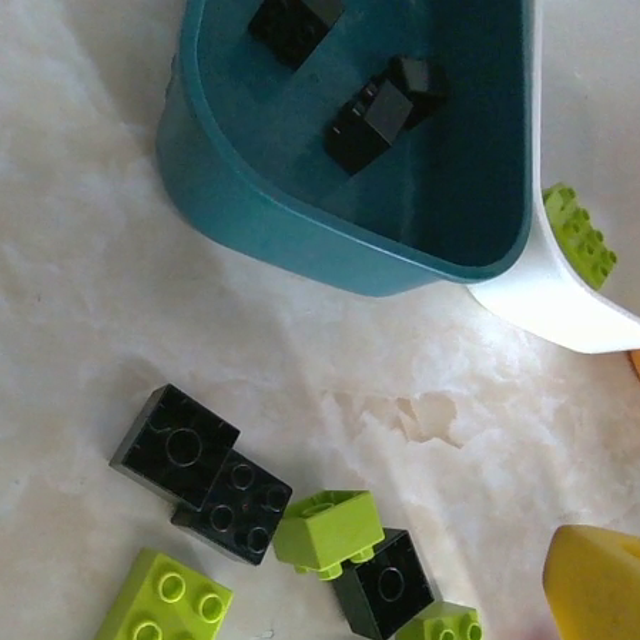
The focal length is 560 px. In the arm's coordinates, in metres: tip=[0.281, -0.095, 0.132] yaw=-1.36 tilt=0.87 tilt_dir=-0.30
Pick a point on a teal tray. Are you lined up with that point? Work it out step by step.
Teal tray: at (285, 214)
Where the gripper would land if lowered straight down: (91, 526)
Gap right in the image ≈ 0.040 m
Gap up in the image ≈ 0.100 m
Image right, in the arm's axes = (cos(yaw), sin(yaw)) = (cos(-1.36), sin(-1.36)) = (0.209, -0.978)
Image up, in the arm's axes = (-sin(yaw), cos(yaw)) = (0.978, 0.209)
Move = gap right · image right + gap up · image up = 0.040 · (0.209, -0.978) + 0.100 · (0.978, 0.209) = (0.106, -0.018) m
New position = tip + move = (0.281, -0.095) + (0.106, -0.018) = (0.387, -0.113) m
Distance to move = √(0.106² + (-0.018)²) = 0.108 m
Lined up (within 0.02 m)? 0.108 ≥ 0.02, so no
